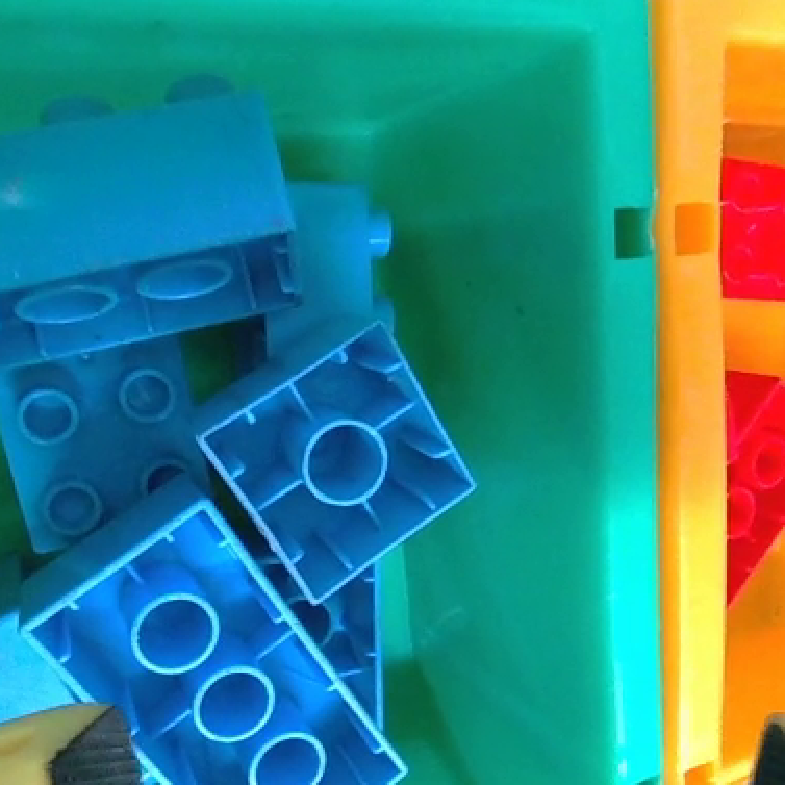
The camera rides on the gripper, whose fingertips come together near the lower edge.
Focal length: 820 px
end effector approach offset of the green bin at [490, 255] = 6.6cm
